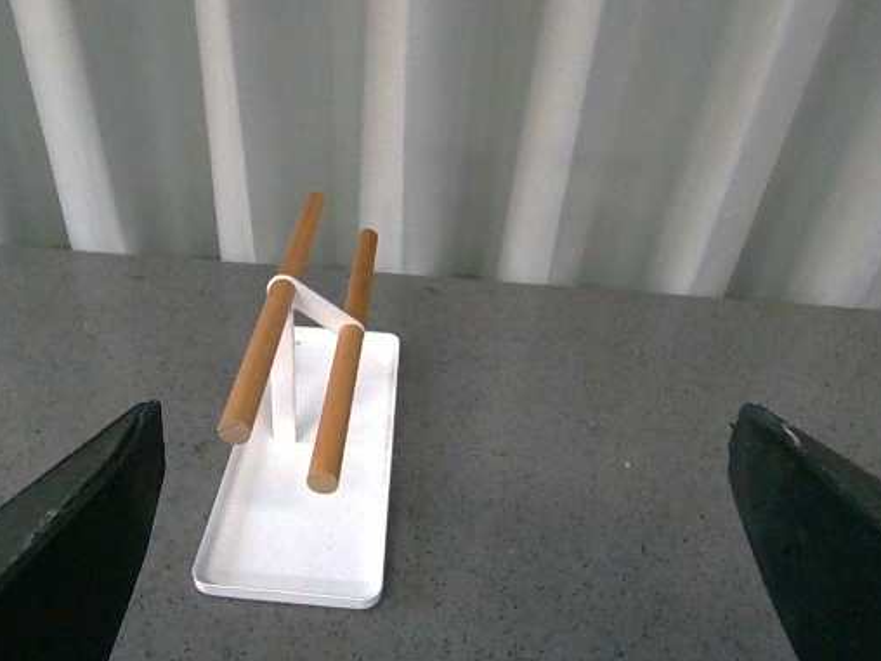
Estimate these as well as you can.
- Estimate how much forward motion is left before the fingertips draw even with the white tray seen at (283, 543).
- Estimated 205mm.
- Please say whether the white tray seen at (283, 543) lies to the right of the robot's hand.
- No
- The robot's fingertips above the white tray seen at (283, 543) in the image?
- Yes.
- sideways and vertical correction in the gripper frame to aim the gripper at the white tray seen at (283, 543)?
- The gripper should go 65mm to the left and 272mm down.
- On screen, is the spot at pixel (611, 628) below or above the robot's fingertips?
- The spot at pixel (611, 628) appears below the robot's fingertips in the photo.
